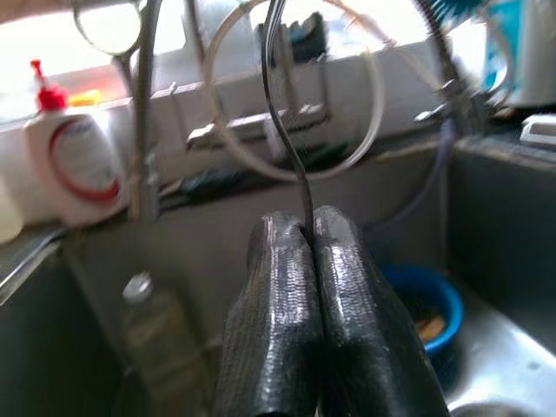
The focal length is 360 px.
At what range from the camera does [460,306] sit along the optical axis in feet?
1.347

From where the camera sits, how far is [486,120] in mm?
303

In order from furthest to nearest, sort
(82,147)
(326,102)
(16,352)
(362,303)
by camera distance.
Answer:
1. (326,102)
2. (82,147)
3. (16,352)
4. (362,303)

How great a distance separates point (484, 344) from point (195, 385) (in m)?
0.358

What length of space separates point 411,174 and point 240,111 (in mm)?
250

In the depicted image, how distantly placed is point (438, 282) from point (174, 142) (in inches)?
15.35

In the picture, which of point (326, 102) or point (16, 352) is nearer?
point (16, 352)

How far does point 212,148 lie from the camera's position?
0.429 m

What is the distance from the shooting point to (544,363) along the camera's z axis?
1.222ft

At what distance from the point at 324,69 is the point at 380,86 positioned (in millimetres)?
83

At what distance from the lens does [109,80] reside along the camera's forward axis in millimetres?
451

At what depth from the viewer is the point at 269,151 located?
0.438 m

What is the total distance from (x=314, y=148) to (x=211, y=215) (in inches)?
6.30

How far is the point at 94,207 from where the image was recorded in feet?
1.356

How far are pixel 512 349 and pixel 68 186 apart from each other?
549 millimetres

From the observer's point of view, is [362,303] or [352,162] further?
[352,162]

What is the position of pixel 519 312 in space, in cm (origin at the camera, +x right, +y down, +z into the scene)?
(28.3, 12.5, 40.5)

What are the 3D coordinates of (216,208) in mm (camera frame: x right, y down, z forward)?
(-82, 2, 437)

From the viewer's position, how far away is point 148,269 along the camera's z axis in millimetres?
441

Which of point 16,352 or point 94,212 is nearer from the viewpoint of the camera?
point 16,352

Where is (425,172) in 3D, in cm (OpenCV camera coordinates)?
(19.9, -4.8, 47.6)

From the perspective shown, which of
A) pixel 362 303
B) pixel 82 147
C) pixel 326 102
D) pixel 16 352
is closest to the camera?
pixel 362 303

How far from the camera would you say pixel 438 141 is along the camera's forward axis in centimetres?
46.9
